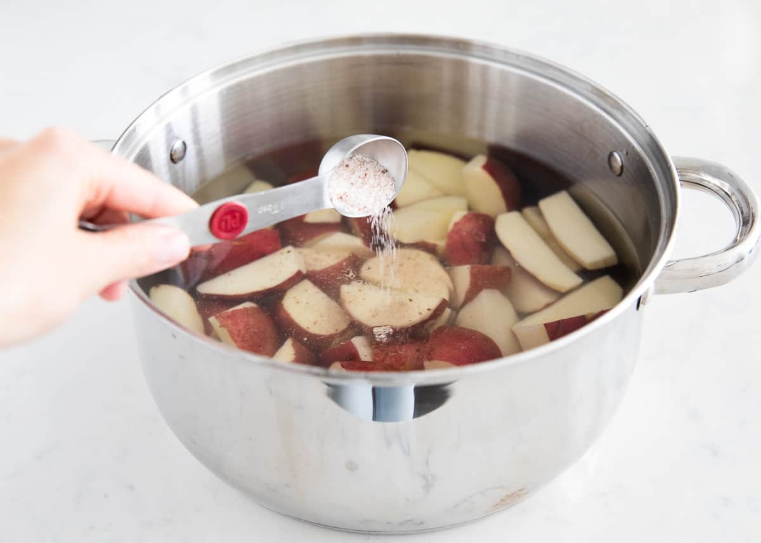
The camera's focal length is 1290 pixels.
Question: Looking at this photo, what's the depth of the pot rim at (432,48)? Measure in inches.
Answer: I'd estimate 26.2 inches.

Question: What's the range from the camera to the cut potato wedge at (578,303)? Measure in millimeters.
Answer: Roughly 629 millimeters.

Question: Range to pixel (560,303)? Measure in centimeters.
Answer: That's 63.0 centimeters.

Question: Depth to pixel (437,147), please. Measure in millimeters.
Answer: About 720 millimeters from the camera.

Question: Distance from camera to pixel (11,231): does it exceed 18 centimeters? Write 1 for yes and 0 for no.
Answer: 1

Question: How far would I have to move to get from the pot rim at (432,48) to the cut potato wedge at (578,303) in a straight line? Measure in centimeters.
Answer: Somewhere around 15.2 centimeters.

